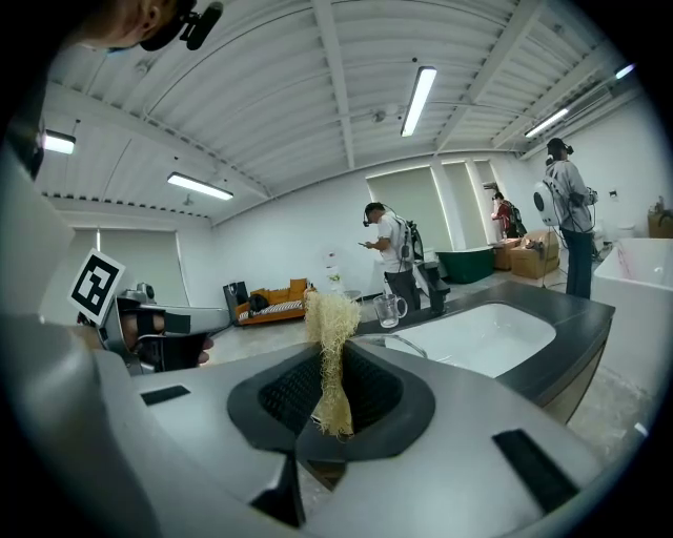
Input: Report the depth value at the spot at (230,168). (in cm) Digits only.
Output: 206.6
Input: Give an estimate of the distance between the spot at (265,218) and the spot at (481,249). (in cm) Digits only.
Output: 452.3
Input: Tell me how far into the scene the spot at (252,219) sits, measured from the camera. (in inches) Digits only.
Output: 135.4
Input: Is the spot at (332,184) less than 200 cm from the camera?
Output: no
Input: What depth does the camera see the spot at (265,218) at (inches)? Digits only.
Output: 133.5
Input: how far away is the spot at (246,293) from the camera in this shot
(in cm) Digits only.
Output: 360.7
